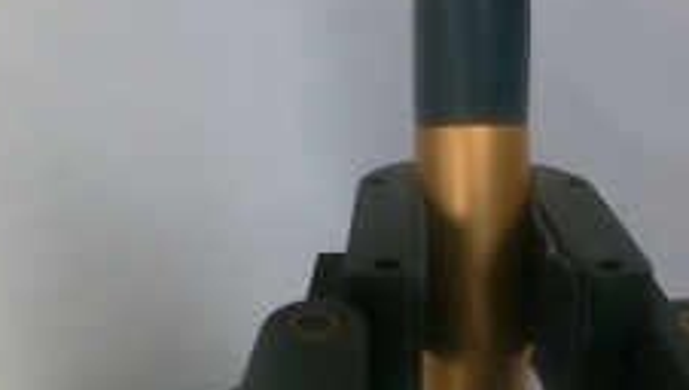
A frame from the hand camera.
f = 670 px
The camera's distance to the point at (263, 41) comes out to 16.9 cm.
The distance from the camera to the point at (275, 144) is 16.1 cm.
The z-distance from the camera to the point at (129, 138) is 16.7 cm.
As far as I can tell, the point at (138, 50) is 17.3 cm from the camera.
As the crow flies, the point at (275, 144) to the point at (129, 138) is 3.6 cm.
Seen from the camera, the point at (574, 376) lies at a depth of 7.2 cm.
